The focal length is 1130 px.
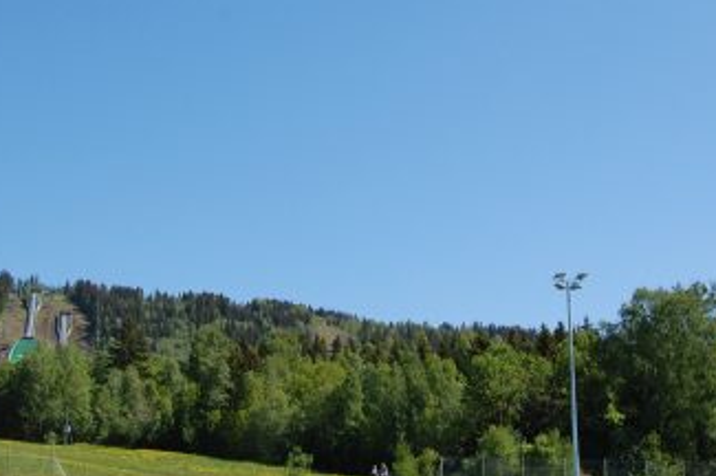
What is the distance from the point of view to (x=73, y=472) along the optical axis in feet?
241

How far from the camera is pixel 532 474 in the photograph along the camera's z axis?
6232 cm

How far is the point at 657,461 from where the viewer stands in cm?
7249

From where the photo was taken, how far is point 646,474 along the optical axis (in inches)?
2616
